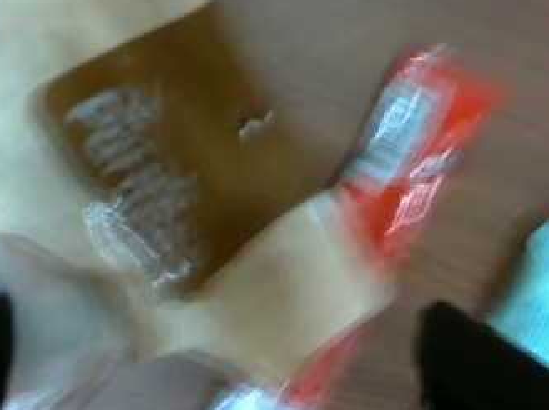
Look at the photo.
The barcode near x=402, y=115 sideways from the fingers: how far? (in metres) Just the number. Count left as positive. -0.060
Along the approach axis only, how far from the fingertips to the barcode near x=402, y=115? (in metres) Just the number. 0.092
